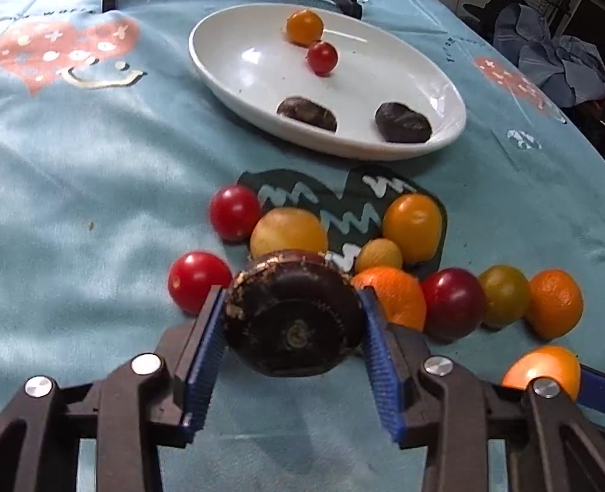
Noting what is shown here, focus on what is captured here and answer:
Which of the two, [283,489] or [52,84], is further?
[52,84]

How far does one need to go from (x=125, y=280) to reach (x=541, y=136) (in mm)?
457

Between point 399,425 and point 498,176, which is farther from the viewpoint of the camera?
point 498,176

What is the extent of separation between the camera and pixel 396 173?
0.276 meters

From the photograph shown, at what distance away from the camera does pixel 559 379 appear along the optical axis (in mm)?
115

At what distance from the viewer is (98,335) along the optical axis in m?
0.154

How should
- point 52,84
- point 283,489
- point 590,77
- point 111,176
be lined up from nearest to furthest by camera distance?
point 283,489 < point 111,176 < point 52,84 < point 590,77

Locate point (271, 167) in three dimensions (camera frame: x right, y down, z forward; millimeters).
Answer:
(-20, -51, 237)

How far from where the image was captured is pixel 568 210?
0.978 ft

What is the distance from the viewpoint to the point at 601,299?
0.244m

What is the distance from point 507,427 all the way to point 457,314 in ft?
0.379

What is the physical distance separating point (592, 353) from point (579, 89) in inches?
40.08

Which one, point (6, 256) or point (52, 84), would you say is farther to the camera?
point (52, 84)

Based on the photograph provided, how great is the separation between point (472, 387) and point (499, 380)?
150 mm

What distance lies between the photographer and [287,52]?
1.117ft

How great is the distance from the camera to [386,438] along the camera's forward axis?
160mm

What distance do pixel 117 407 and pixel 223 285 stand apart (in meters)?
0.101

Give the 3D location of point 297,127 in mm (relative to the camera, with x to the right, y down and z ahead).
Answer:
(-3, -72, 221)

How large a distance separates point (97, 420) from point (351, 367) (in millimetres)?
132

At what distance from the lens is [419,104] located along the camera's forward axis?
33.6cm

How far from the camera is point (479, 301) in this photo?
7.10 inches

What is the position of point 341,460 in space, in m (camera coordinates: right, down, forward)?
(0.018, 0.099, 0.151)

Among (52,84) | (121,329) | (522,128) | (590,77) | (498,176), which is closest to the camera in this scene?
(121,329)
